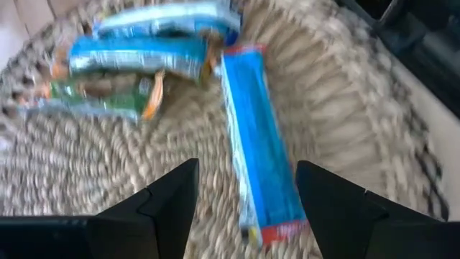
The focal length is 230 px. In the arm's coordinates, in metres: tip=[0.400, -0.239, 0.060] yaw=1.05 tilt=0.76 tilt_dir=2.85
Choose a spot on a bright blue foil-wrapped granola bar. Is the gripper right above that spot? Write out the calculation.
Bright blue foil-wrapped granola bar: at (260, 147)
Where the gripper would land: (258, 181)
Error right in the picture ~ 0.002 m
Error up in the picture ~ 0.019 m
Picture right, in the arm's axes = (cos(yaw), sin(yaw)) = (cos(1.05), sin(1.05)) = (0.498, 0.867)
Picture up, in the arm's axes = (-sin(yaw), cos(yaw)) = (-0.867, 0.498)
Move = error right * picture right + error up * picture up = 0.002 * (0.498, 0.867) + 0.019 * (-0.867, 0.498) = (-0.015, 0.011) m
New position = tip + move = (0.400, -0.239) + (-0.015, 0.011) = (0.385, -0.228) m
Length of the move = sqrt((-0.015)**2 + 0.011**2) = 0.019 m
Lined up (within 0.02 m)? 0.019 < 0.02, so yes
